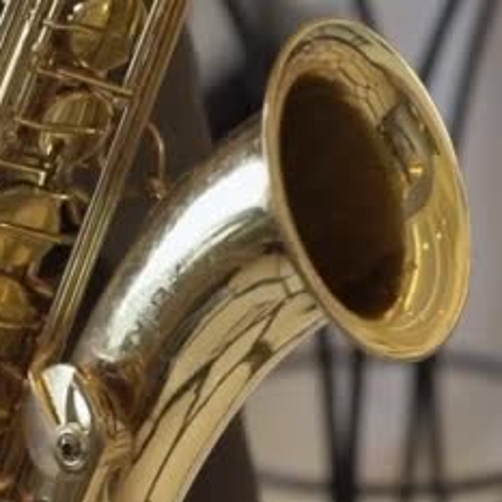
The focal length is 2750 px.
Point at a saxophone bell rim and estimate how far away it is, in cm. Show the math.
Position in the image: (429, 214)
Endpoints: (326, 20), (429, 352)
Size in the image = √((429 - 326)² + (352 - 20)²) = 348 px
True size ≈ 15.2 cm
Depth = focal length · true size / size in the image = 2750 · 15.2 / 348 = 120.1 cm
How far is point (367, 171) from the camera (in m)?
1.220
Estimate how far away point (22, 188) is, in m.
1.254
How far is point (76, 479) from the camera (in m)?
1.218
